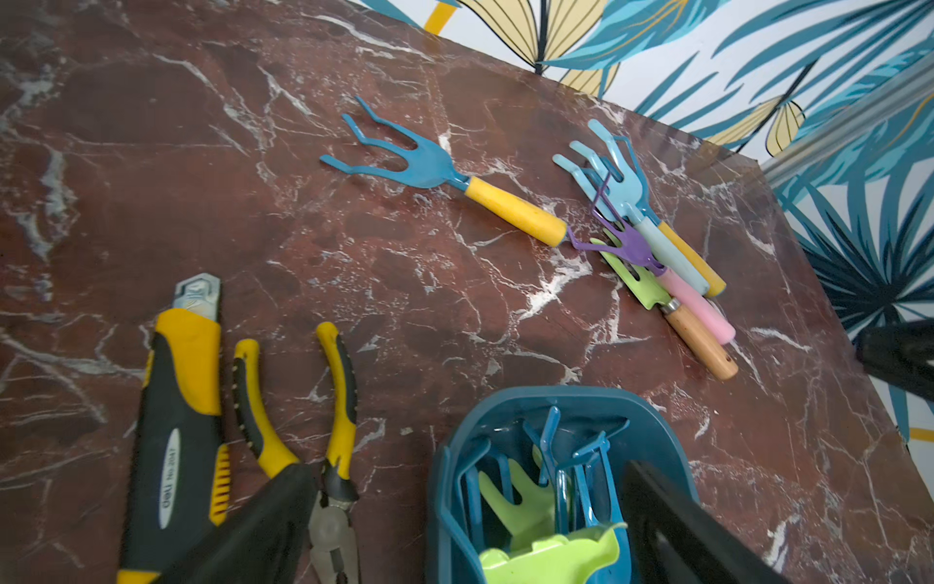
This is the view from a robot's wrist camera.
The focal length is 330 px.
| the wooden handle at (702, 343) L/R | Right |
| the pliers at (332, 536) left or right of hand | Left |
| the pliers at (332, 536) depth from viewpoint | 16.8cm |
